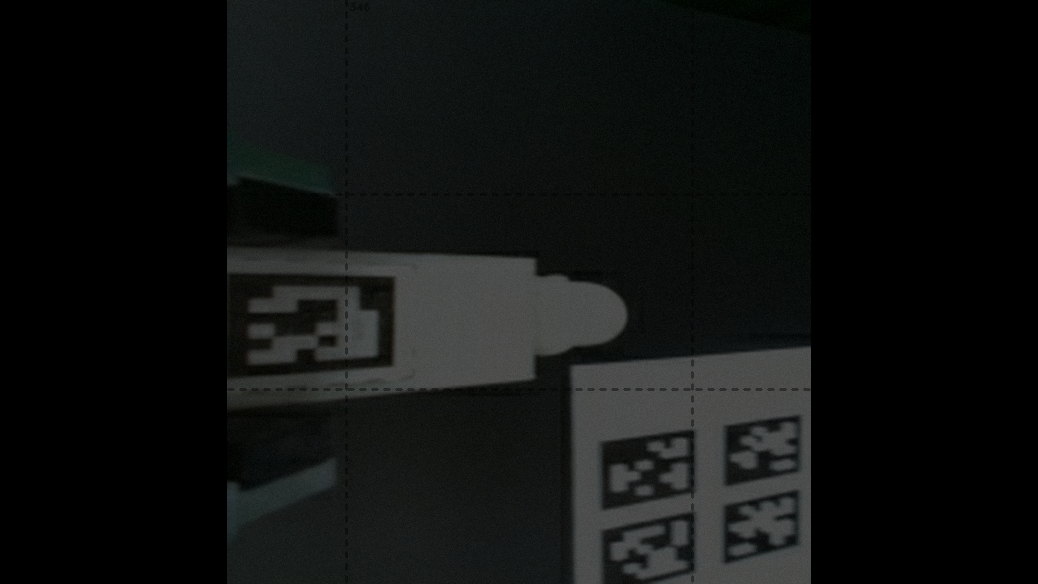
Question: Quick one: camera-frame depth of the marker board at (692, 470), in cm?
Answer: 30

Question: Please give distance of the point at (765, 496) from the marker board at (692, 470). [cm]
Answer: 5

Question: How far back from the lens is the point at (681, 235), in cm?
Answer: 29

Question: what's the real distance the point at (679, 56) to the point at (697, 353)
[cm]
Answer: 21

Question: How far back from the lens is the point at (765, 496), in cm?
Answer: 32

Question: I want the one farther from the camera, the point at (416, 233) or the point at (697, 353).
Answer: point at (697, 353)

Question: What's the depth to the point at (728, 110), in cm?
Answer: 30

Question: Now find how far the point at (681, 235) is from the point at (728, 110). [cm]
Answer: 10

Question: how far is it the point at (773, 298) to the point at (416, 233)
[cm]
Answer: 17

